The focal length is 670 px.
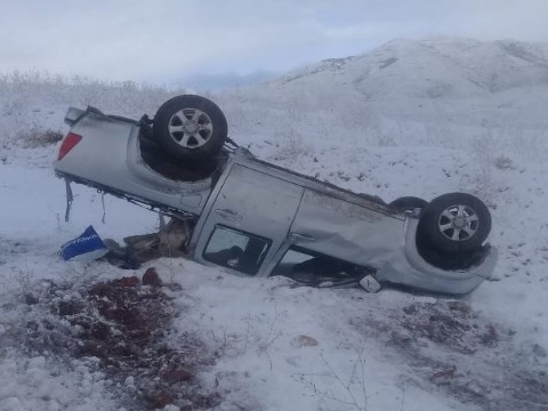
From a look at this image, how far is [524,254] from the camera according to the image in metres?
8.68

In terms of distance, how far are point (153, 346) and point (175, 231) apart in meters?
2.01

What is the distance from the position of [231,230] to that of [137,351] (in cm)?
197

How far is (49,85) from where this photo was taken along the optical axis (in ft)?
55.8

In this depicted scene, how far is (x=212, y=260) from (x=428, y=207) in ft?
7.74

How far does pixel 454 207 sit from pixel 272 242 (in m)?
2.00

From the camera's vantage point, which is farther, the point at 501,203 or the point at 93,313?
the point at 501,203

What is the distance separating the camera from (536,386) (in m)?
5.34

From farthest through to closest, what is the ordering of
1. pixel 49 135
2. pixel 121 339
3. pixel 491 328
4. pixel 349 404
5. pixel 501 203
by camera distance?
1. pixel 49 135
2. pixel 501 203
3. pixel 491 328
4. pixel 121 339
5. pixel 349 404

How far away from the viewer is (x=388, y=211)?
7.13m

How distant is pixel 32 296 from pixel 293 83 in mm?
32371

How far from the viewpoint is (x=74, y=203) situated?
10.3m

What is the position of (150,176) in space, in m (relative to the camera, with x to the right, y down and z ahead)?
(-1.24, -0.29, 6.70)

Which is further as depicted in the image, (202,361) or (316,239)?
(316,239)

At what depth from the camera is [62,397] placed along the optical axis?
4.25 m

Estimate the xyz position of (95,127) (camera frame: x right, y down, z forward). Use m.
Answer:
(-1.81, -0.79, 6.77)

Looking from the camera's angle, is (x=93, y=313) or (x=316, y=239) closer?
(x=93, y=313)

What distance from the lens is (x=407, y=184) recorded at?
1078 centimetres

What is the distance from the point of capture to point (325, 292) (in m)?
6.65

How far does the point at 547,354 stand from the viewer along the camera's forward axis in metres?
5.95

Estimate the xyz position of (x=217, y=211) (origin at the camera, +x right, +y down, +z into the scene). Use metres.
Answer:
(-0.57, 0.06, 6.70)

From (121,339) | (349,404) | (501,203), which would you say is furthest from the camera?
(501,203)

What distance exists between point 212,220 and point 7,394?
297cm
